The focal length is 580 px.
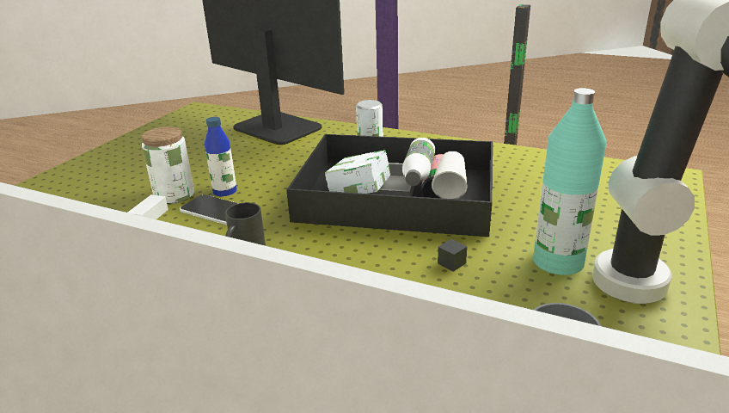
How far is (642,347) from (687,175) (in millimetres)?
1059

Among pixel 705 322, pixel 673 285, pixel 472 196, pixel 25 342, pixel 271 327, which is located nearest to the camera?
pixel 271 327

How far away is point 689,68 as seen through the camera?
773 millimetres

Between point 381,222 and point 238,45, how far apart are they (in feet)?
2.57

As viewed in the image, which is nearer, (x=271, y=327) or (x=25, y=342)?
(x=271, y=327)

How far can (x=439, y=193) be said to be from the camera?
115.6cm

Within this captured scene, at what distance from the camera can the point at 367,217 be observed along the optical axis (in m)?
1.15

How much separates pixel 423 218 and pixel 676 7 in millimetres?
542

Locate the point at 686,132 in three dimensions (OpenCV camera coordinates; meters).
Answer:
(0.448, -0.102, 0.807)

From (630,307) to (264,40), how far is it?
107.6 centimetres

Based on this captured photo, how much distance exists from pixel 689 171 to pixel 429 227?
0.66 metres

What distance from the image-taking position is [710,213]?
2.57 meters

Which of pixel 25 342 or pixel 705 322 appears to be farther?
pixel 705 322

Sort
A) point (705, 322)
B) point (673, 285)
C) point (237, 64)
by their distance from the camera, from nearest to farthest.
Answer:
point (705, 322) < point (673, 285) < point (237, 64)

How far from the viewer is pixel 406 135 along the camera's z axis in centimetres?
158.3

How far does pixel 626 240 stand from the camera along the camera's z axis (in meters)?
0.91

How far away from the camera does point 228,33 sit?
1.64m

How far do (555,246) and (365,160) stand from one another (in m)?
0.43

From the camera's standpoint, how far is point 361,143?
1396mm

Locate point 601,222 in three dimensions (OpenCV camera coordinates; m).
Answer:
(0.469, 0.031, 1.147)

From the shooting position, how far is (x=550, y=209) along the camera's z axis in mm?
957

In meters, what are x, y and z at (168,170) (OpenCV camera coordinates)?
(-0.415, -0.076, 1.231)
